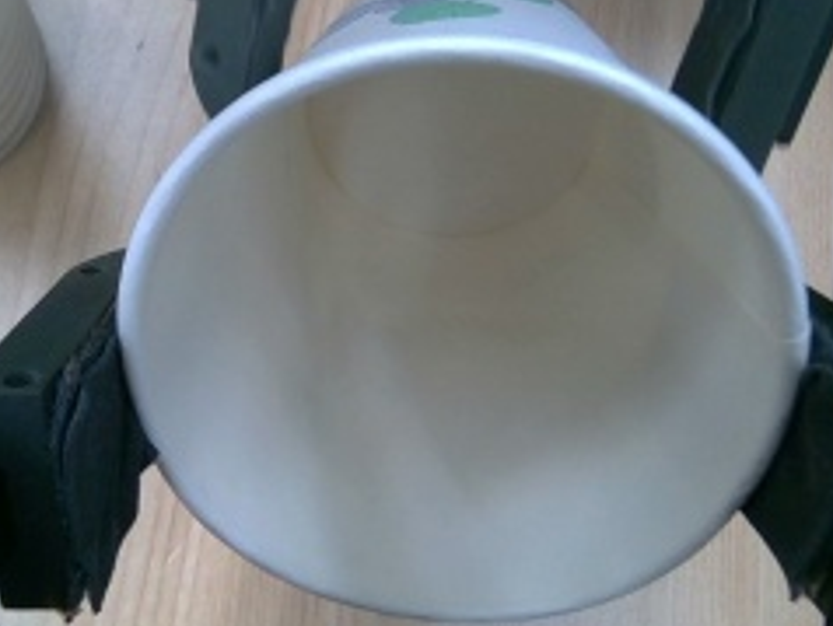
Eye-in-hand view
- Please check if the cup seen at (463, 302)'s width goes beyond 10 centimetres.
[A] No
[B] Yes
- [A]
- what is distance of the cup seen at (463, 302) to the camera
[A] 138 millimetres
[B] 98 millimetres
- [A]
